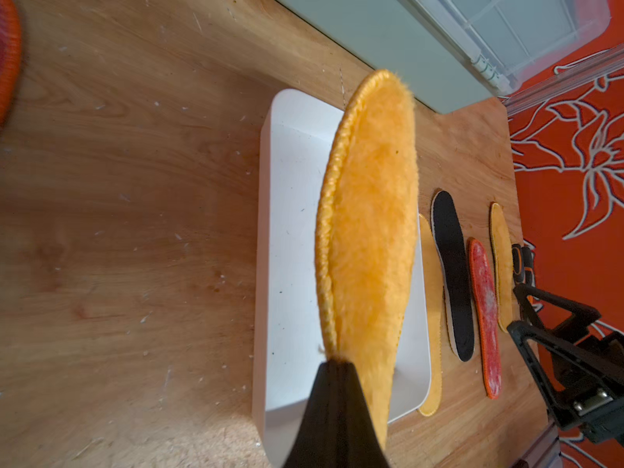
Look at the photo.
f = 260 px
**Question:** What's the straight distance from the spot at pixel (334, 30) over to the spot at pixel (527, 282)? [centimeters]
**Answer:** The estimated distance from the spot at pixel (527, 282) to the spot at pixel (334, 30) is 58.5 cm.

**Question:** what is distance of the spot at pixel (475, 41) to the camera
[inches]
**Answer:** The spot at pixel (475, 41) appears at a camera distance of 10.8 in.

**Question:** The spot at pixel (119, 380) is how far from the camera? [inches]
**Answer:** The depth of the spot at pixel (119, 380) is 6.7 in.

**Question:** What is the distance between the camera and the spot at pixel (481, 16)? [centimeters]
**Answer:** The depth of the spot at pixel (481, 16) is 25.1 cm.

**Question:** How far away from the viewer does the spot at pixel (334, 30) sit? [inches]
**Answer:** The estimated depth of the spot at pixel (334, 30) from the camera is 11.2 in.

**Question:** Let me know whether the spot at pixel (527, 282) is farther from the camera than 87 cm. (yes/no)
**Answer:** No

